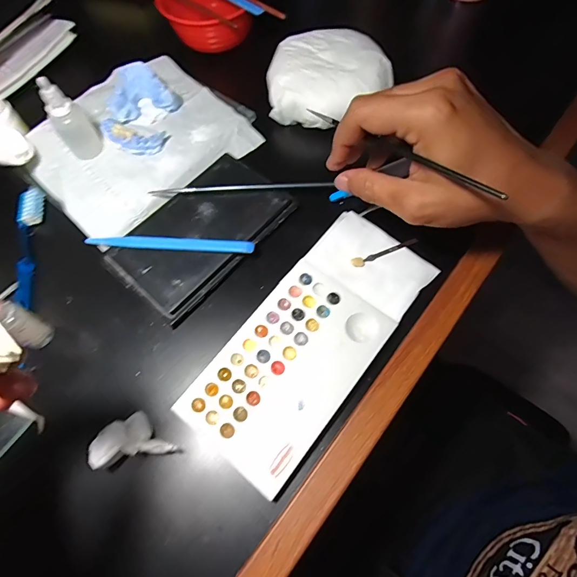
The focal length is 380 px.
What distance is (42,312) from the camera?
0.31 meters

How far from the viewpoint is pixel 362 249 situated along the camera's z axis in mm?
321

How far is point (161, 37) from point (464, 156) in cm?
50.7

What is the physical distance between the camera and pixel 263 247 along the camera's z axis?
0.33 m

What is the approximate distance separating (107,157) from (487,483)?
20.91 inches

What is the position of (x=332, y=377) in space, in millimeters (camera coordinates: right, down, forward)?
(32, 64, 271)

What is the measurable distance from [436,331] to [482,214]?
9.6cm

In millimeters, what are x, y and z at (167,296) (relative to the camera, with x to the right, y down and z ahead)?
(-97, 7, 301)

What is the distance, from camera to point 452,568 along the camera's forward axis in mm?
379

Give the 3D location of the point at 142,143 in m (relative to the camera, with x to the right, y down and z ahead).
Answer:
(-0.138, -0.137, 0.357)

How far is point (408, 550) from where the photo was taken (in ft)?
1.29

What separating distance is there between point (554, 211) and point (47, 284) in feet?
1.26

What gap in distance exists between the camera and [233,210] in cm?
33.3

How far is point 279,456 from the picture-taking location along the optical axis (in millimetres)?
250

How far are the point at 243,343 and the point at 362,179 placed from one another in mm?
147

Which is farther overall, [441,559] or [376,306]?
[441,559]

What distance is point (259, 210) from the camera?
0.33m

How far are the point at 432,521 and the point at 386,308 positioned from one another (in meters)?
0.28

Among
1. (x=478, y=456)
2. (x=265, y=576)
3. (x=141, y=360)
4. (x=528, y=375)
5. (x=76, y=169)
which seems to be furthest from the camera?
(x=528, y=375)

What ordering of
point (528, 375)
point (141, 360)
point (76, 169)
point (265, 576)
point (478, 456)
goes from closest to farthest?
point (265, 576), point (141, 360), point (76, 169), point (478, 456), point (528, 375)

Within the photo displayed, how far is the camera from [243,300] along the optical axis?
312 mm

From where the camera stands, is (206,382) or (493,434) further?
(493,434)

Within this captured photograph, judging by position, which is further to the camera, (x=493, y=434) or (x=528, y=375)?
(x=528, y=375)
